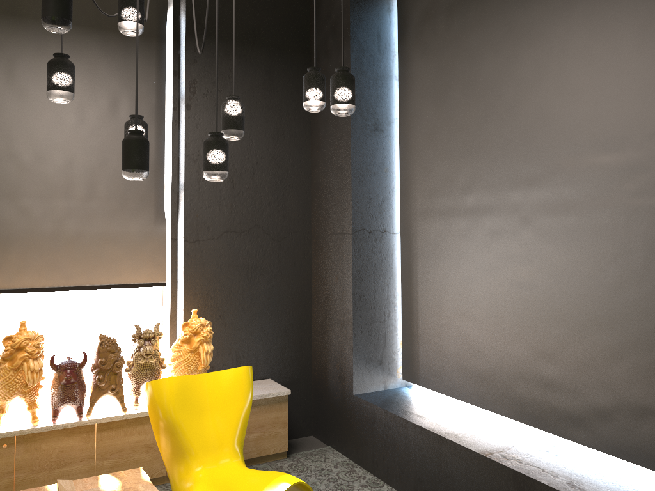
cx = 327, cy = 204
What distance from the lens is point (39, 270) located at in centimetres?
409

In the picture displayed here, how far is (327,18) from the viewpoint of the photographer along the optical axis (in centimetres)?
474

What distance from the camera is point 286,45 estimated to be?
4899 millimetres

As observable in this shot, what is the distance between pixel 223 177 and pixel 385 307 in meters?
27.2

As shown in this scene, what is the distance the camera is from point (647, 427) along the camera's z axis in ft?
8.86

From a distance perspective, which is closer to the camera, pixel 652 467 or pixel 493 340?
pixel 652 467

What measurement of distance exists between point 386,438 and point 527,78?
2.52 meters

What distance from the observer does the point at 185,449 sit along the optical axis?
3163 millimetres

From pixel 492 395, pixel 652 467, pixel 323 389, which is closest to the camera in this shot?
pixel 652 467

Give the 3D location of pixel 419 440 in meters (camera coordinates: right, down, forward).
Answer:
(0.58, 1.48, 3.53)

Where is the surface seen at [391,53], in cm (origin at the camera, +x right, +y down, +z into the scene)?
(52, -123, 458)

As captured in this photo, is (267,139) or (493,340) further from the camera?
(267,139)

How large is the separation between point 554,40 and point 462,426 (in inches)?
93.7

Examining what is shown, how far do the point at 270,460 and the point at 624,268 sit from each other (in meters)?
2.87

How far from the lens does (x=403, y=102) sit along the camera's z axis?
14.7 feet

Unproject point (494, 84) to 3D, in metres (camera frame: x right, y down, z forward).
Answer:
(1.07, -0.77, 3.63)

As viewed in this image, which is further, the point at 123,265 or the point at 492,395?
the point at 123,265

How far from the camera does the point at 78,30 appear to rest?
14.1ft

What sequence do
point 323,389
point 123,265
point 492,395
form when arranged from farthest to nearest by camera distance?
point 323,389 → point 123,265 → point 492,395

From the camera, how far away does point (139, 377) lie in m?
3.81

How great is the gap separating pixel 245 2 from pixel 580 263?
10.9ft

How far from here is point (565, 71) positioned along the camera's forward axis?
3155mm

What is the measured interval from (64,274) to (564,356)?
342 cm
